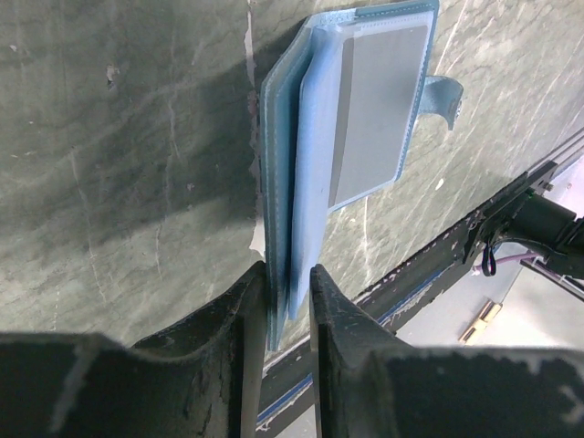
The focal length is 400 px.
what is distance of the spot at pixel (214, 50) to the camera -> About 5.2 inches
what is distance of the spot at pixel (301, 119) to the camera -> About 4.8 inches
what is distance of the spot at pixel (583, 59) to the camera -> About 15.3 inches
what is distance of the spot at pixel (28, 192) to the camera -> About 4.6 inches
